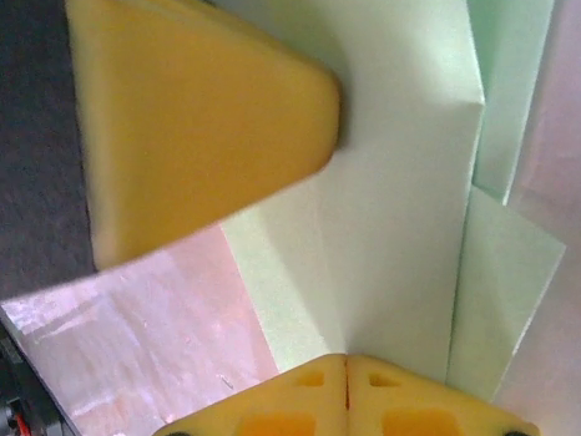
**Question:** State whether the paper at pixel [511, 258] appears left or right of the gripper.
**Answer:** Right, I think.

